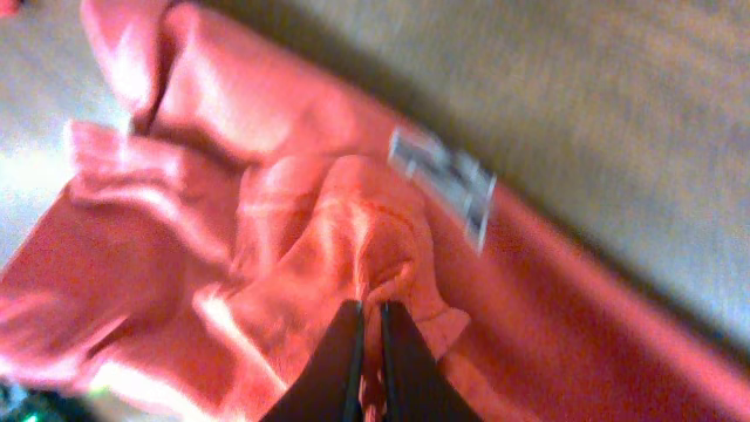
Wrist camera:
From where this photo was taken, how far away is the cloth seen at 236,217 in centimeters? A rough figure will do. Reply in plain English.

Estimated at 14 cm.

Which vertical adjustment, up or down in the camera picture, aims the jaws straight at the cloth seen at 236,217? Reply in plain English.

The answer is up.

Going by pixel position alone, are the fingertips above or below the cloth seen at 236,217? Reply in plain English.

The fingertips appear below the cloth seen at 236,217 in the photo.

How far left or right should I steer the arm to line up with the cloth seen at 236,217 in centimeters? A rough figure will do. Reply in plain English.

It's 5 cm left.

